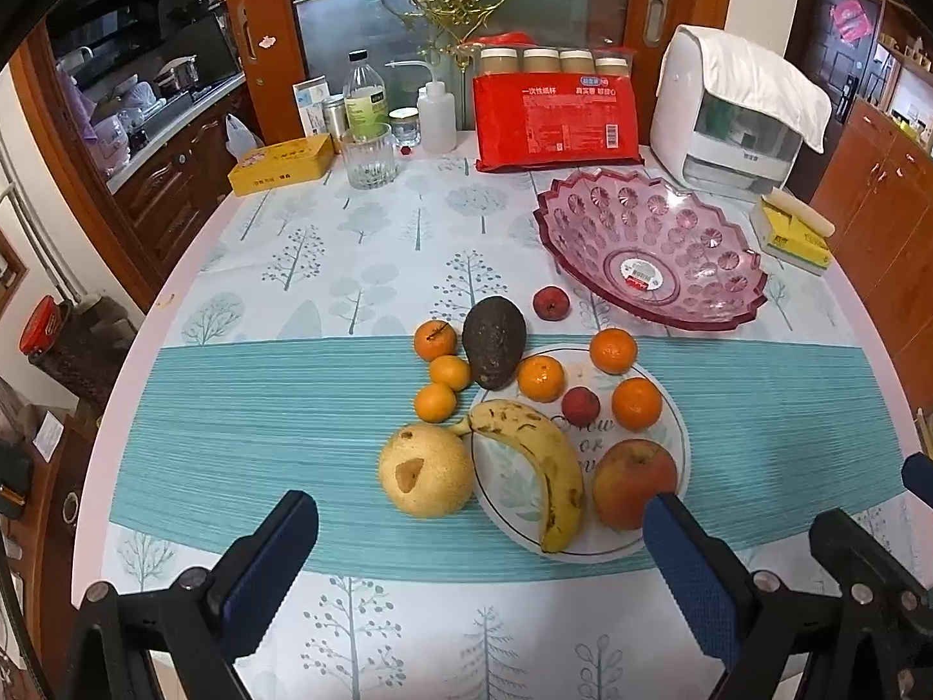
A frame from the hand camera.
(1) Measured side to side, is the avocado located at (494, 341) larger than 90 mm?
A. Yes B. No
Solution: B.
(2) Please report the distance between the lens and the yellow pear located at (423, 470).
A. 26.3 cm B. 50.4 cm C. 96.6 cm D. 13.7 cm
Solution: A.
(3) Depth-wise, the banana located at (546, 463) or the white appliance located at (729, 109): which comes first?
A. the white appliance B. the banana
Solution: B.
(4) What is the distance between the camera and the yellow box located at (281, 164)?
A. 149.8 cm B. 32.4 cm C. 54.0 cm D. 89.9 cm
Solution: C.
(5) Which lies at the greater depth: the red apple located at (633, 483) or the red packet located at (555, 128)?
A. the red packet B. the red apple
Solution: A.
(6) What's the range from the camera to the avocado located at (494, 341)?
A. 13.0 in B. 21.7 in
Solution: A.
